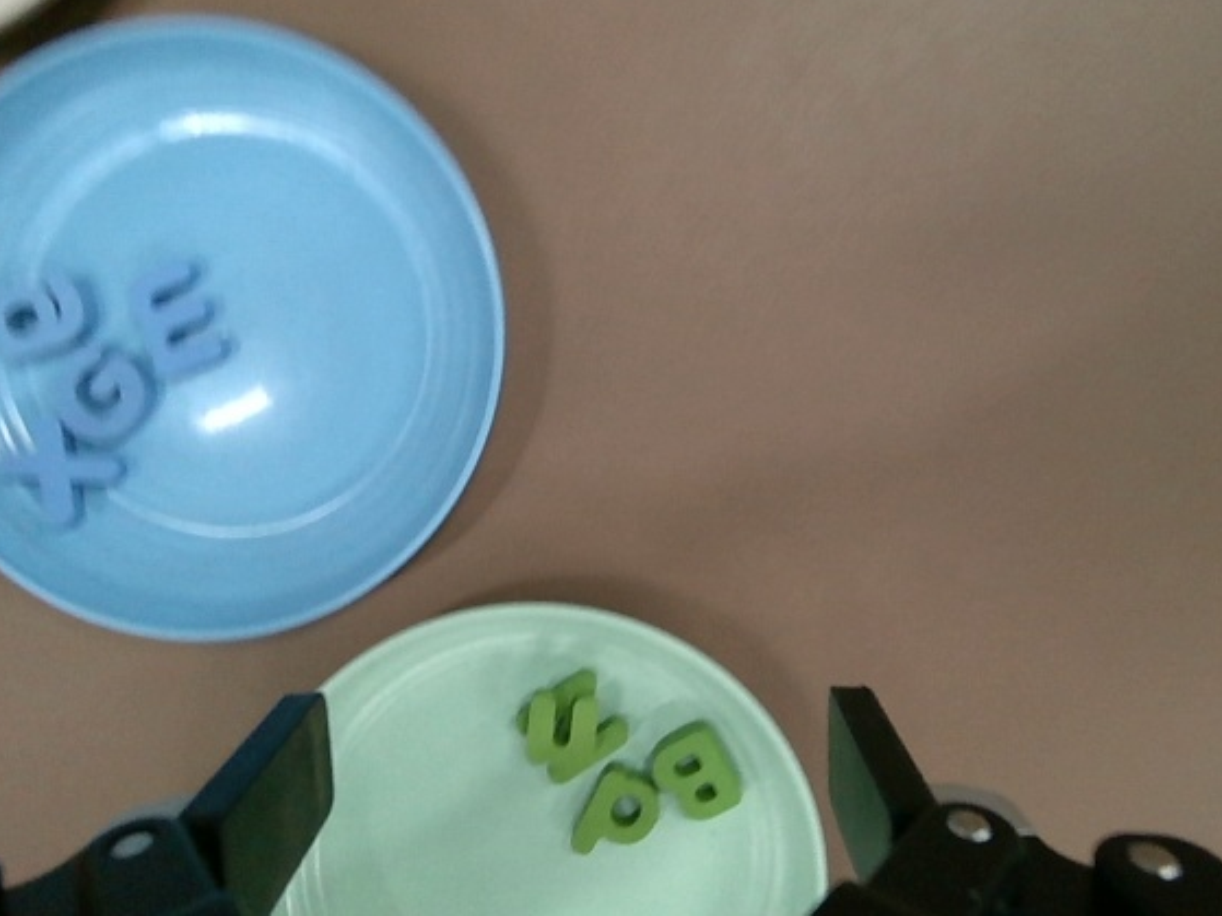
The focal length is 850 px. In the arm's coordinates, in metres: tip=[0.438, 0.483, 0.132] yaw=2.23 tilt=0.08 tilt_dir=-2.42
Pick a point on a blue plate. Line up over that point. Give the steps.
Blue plate: at (219, 294)
Where the gripper would land: (606, 547)
Offset right in the picture: about -0.132 m
Offset up in the picture: about 0.091 m
Picture right, in the arm's axes = (cos(yaw), sin(yaw)) = (cos(2.23), sin(2.23)) = (-0.612, 0.790)
Picture up, in the arm's axes = (-sin(yaw), cos(yaw)) = (-0.790, -0.612)
Move = offset right * picture right + offset up * picture up = -0.132 * (-0.612, 0.790) + 0.091 * (-0.790, -0.612) = (0.009, -0.160) m
New position = tip + move = (0.438, 0.483) + (0.009, -0.160) = (0.447, 0.323) m
Distance to move = sqrt(0.009^2 + (-0.160)^2) = 0.160 m
Lined up before moving (within 0.02 m)? 0.160 >= 0.02, so no
